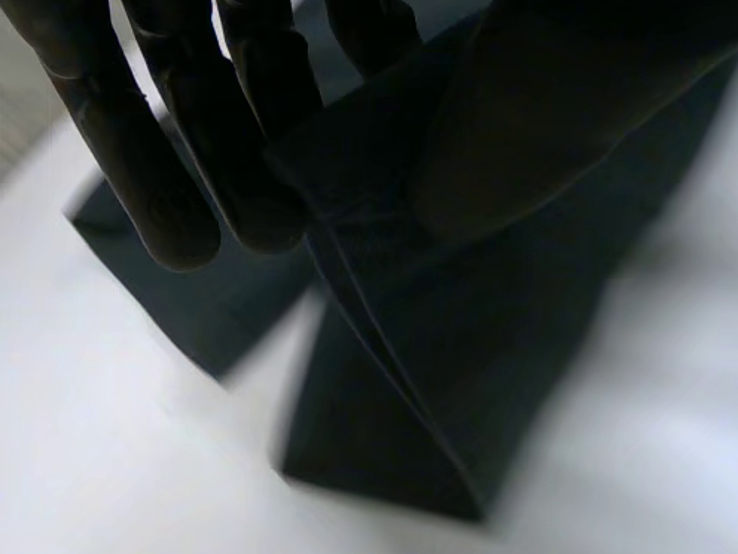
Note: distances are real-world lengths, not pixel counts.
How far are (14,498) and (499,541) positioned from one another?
0.945ft

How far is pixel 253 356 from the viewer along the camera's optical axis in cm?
32.3

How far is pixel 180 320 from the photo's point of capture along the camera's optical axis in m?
0.367

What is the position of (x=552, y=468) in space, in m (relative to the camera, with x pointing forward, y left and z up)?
(0.226, -0.069, -0.072)

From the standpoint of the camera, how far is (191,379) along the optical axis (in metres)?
0.334

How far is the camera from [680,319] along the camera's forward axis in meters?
0.236

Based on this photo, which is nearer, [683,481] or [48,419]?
[683,481]

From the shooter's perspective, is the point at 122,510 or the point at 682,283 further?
the point at 122,510

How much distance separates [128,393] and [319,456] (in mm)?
148

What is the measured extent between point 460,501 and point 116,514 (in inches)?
7.25

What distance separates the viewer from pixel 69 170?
61.3 centimetres

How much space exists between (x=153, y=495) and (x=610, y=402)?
224mm

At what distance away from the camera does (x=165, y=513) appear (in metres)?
0.289

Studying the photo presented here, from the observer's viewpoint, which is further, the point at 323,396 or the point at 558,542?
the point at 323,396

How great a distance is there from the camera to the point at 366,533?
242 mm

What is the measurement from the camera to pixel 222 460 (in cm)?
29.2

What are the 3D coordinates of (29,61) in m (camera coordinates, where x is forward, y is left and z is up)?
(0.692, 0.422, 0.267)

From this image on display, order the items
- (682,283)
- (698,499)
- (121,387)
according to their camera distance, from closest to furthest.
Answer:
(698,499)
(682,283)
(121,387)

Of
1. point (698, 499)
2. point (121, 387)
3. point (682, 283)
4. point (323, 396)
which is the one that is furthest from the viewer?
point (121, 387)

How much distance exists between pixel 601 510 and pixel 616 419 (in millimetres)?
34

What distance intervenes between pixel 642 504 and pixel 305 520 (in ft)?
0.439

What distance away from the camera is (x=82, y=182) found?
568 millimetres

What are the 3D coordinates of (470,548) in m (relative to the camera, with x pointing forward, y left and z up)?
(0.223, -0.038, -0.102)
